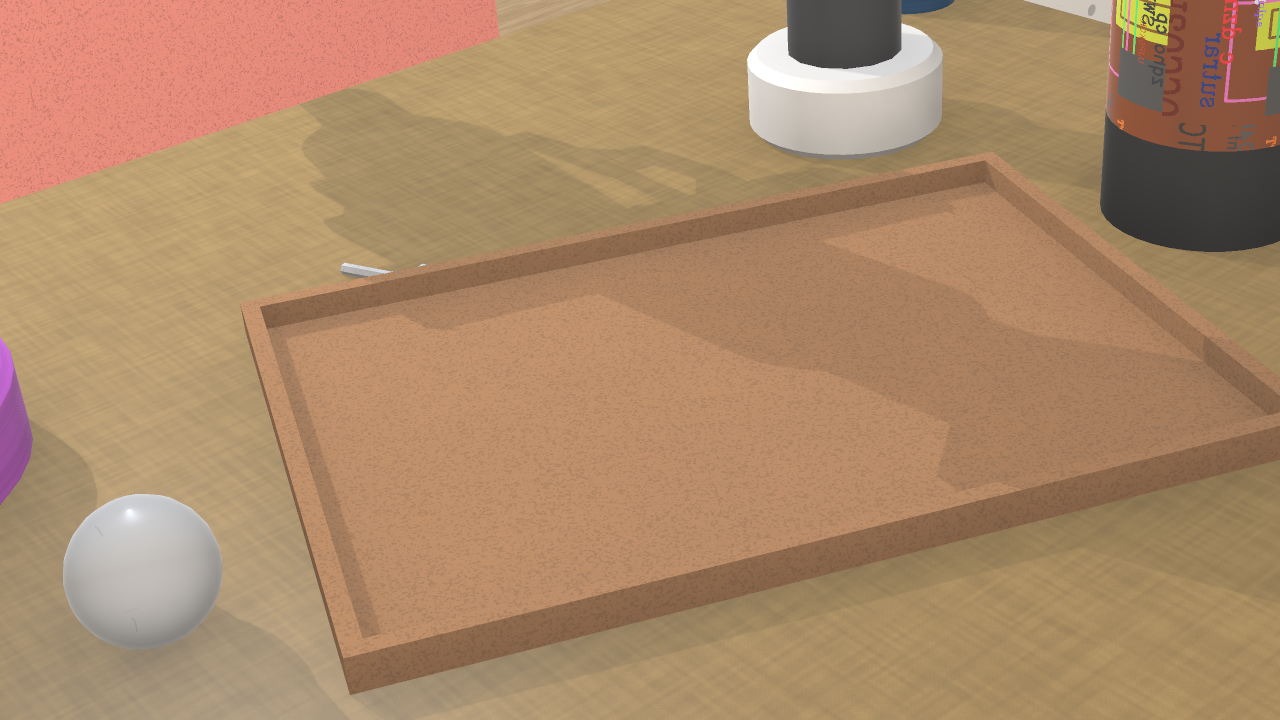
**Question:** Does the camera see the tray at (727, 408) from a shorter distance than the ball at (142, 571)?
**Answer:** no

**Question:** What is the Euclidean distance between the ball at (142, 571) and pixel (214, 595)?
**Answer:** About 2.5 centimeters.

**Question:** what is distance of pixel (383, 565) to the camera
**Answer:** Maybe 54.2 centimeters.

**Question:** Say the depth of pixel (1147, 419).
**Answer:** 58.2 centimeters.

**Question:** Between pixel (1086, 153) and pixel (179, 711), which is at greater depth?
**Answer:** I think pixel (1086, 153).

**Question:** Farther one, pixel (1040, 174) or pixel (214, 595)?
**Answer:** I think pixel (1040, 174).

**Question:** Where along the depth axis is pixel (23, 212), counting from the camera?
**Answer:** The camera is 78.6 centimeters from pixel (23, 212).

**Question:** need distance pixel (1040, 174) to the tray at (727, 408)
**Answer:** About 21.7 centimeters.

